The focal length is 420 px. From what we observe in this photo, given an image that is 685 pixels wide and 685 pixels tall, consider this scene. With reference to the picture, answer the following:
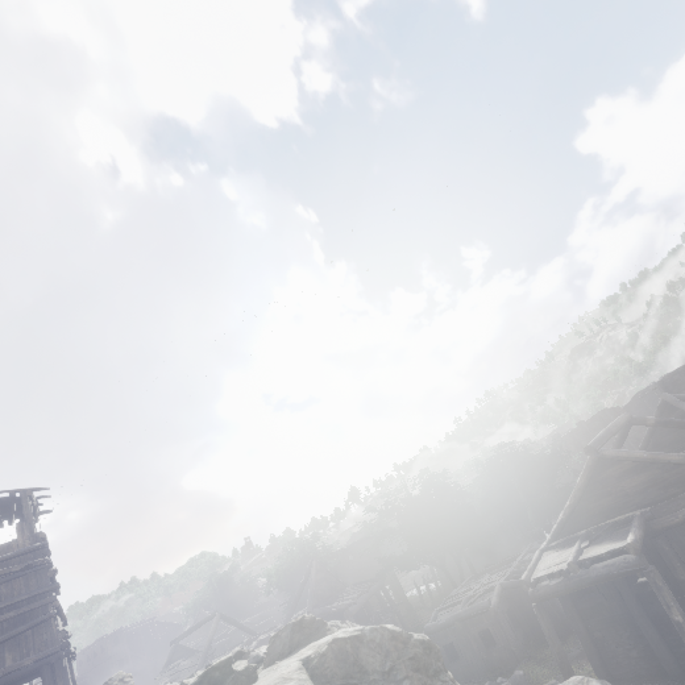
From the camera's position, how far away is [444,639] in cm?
2202

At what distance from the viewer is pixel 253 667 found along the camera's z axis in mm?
8439

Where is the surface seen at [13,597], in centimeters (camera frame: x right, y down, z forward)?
(-1056, 836, 1375)

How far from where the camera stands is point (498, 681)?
16790 mm

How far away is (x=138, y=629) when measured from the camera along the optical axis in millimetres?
60512

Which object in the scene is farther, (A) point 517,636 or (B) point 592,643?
(A) point 517,636

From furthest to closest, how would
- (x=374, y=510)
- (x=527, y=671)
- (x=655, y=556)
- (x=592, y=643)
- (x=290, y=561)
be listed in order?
(x=290, y=561)
(x=374, y=510)
(x=527, y=671)
(x=592, y=643)
(x=655, y=556)

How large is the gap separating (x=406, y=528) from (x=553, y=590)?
27.0 m

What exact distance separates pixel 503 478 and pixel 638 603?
2246 centimetres

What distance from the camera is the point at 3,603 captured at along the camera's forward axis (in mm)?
13516

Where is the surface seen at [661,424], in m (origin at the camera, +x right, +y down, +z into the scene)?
(14.20, 3.77, 17.66)

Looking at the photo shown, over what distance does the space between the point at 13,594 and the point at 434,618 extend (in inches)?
819

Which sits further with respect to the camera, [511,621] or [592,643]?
[511,621]

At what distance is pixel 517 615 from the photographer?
71.8 ft

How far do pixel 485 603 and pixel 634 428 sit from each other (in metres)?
59.7

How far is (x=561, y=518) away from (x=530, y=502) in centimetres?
1887

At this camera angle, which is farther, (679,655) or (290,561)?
(290,561)

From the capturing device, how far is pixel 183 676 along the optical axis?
29.5m

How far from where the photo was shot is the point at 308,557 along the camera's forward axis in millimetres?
45407

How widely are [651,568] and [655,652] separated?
4.03 m

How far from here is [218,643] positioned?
4602 centimetres

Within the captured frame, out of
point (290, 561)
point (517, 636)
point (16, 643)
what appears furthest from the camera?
point (290, 561)

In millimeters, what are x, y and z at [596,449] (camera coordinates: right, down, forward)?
(9717, 4202, 15287)
